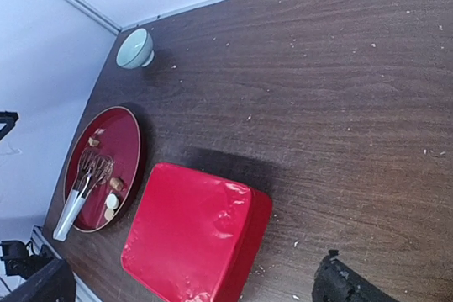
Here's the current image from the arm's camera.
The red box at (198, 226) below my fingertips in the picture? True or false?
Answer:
False
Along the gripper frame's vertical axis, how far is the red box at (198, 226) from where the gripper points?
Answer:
0.168 m down
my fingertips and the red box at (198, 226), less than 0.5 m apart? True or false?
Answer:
True
